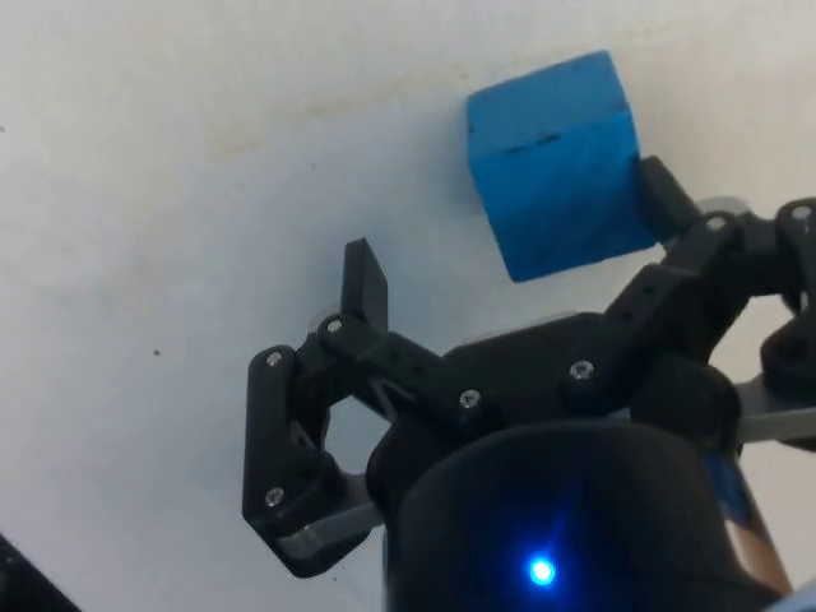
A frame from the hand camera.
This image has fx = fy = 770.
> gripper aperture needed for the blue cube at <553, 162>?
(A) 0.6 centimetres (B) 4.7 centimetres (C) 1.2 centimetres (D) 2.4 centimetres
B
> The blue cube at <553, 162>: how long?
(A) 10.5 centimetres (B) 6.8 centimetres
B
